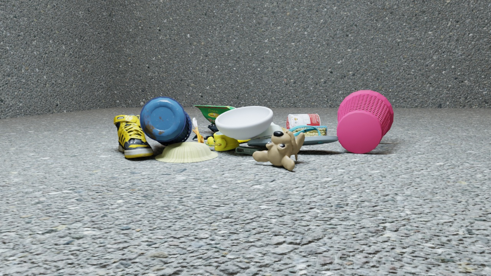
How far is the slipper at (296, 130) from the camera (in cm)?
106.3
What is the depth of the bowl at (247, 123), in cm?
107.2
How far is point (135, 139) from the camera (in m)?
1.040
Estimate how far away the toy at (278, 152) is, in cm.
90.3
